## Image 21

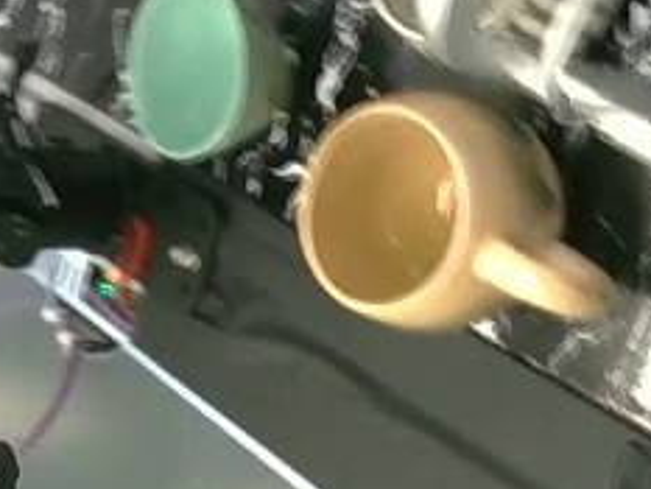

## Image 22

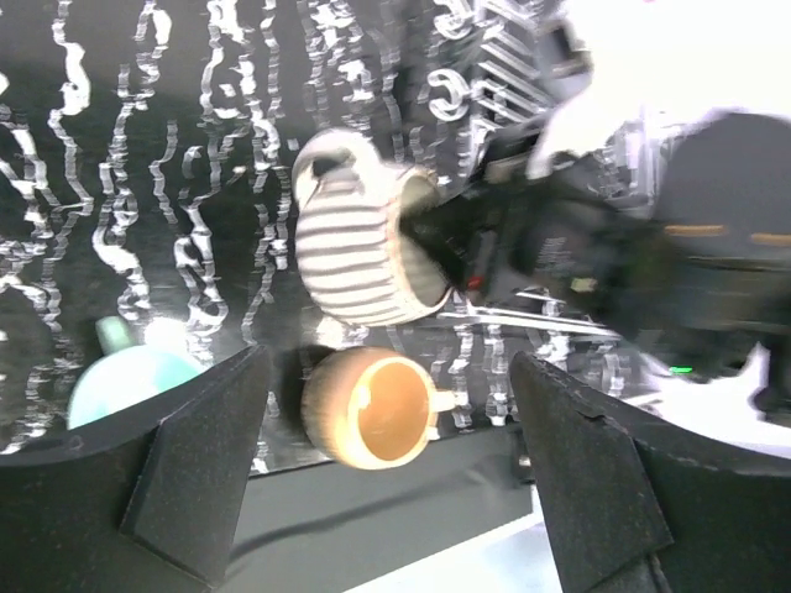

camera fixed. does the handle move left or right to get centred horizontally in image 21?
left
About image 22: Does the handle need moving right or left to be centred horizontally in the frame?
right
